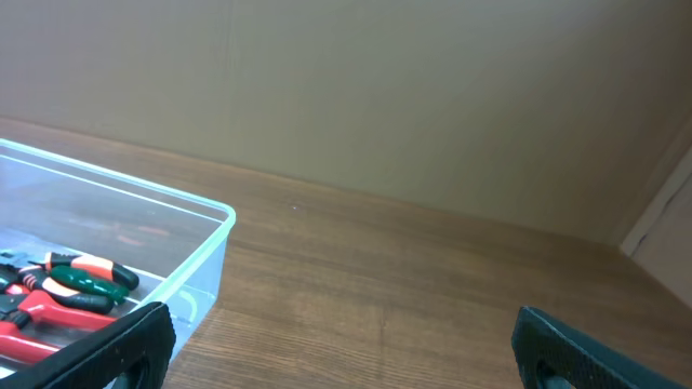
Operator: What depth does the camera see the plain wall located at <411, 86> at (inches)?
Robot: 22.4
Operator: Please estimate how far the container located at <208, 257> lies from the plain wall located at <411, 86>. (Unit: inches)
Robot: 17.1
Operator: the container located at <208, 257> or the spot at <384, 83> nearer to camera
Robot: container located at <208, 257>
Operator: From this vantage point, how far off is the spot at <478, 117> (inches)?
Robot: 23.1
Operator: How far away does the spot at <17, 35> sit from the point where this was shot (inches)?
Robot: 21.9
